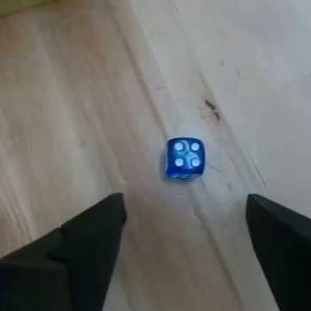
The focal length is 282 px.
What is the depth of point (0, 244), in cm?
10.5
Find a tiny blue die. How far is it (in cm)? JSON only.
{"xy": [185, 159], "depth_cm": 10.4}
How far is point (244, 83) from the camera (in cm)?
12.7
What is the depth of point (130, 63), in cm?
12.5
